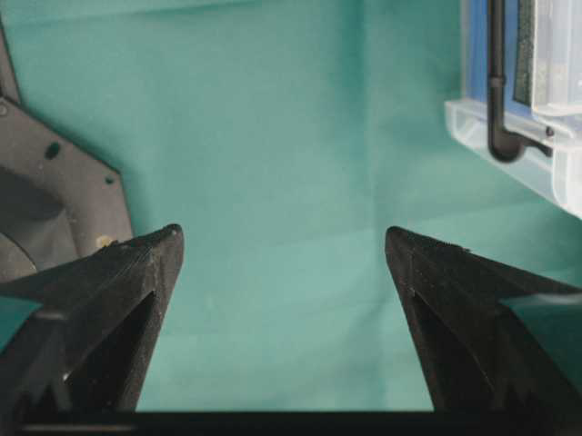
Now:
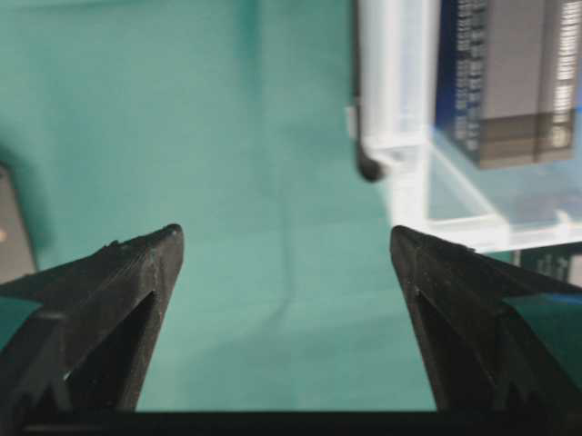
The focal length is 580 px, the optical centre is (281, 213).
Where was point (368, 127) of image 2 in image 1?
[536, 98]
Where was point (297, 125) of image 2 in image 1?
[397, 122]
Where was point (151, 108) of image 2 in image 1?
[258, 109]
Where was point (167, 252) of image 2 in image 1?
on the gripper
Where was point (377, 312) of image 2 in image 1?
hidden
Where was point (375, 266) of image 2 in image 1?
hidden
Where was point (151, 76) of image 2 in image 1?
[260, 78]
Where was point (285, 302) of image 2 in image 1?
[379, 302]
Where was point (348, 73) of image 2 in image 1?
[446, 69]
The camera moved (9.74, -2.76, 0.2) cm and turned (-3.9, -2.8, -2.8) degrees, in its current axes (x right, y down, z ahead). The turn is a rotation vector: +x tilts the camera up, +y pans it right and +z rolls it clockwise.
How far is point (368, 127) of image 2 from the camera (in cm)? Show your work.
Same point in image 1: (536, 98)
Lens distortion: small
Corrected for the turn = (536, 98) rotated by (3.9, 2.8, 2.8) degrees = (581, 67)
Disparity in x = 581 − 368 = 213 px
Pixels from centre = 581 − 281 = 300 px
Depth = (focal length × move right − pixels from centre × move ahead) / disparity = (580 × 9.74 − 300 × 0.2) / 213 = (5649.2 − 60) / 213 = 5589.2 / 213 = 26.2 cm
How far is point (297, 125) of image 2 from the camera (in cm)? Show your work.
Same point in image 1: (397, 122)
Lens distortion: small
Corrected for the turn = (397, 122) rotated by (3.9, 2.8, 2.8) degrees = (434, 86)
Disparity in x = 434 − 297 = 137 px
Pixels from centre = 434 − 281 = 153 px
Depth = (focal length × move right − pixels from centre × move ahead) / disparity = (580 × 9.74 − 153 × 0.2) / 137 = (5649.2 − 30.6) / 137 = 5618.6 / 137 = 41.0 cm
